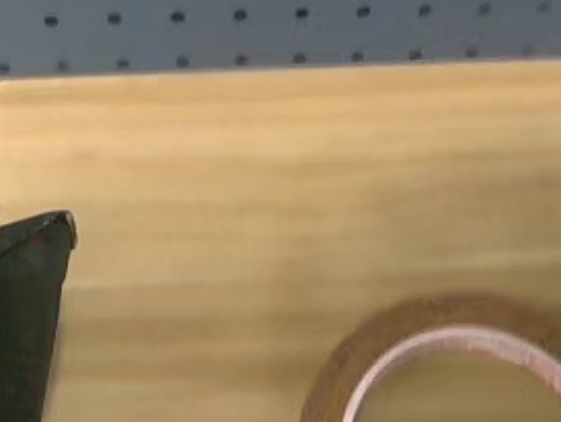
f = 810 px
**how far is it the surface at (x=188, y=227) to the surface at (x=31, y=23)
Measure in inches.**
3.9 in.

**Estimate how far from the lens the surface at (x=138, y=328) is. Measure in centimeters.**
27.1 cm.

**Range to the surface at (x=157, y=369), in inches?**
10.4 in.

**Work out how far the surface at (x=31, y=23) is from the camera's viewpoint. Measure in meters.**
0.306 m.

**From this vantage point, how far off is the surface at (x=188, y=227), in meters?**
0.293 m.

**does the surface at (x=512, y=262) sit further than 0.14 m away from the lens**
Yes.

